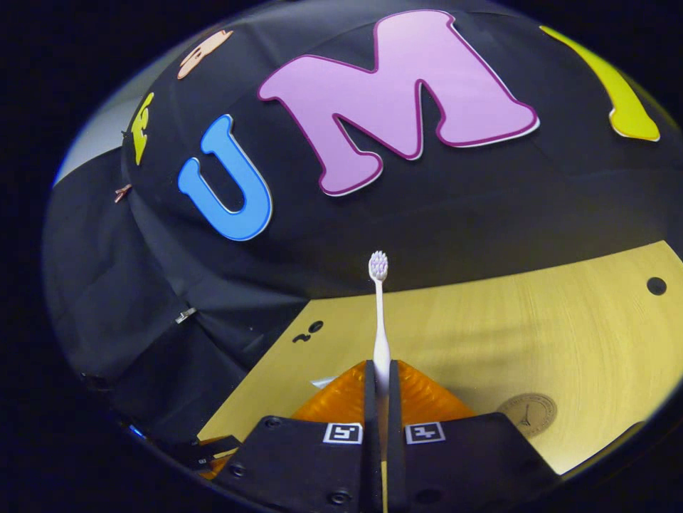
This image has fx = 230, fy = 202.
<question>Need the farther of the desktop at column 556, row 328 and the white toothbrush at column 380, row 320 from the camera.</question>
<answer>the desktop</answer>
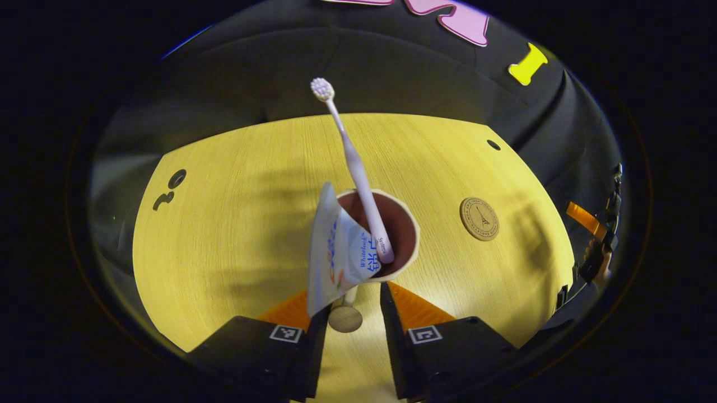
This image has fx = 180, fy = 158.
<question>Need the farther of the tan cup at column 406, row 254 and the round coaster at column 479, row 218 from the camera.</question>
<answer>the round coaster</answer>
